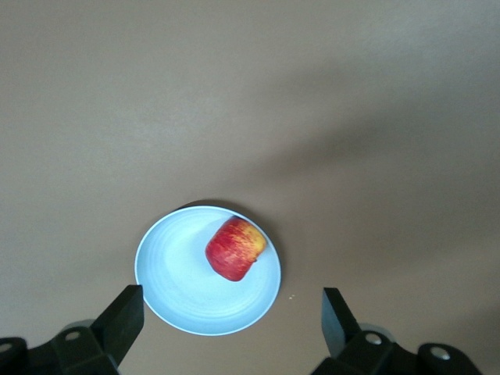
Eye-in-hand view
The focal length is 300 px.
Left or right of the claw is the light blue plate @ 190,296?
Left
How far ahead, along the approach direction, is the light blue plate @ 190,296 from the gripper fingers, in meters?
0.266 m
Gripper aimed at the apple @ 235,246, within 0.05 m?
Yes
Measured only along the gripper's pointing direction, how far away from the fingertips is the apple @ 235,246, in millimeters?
184 mm
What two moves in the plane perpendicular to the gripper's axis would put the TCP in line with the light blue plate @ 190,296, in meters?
0.081 m to the left, then 0.115 m down
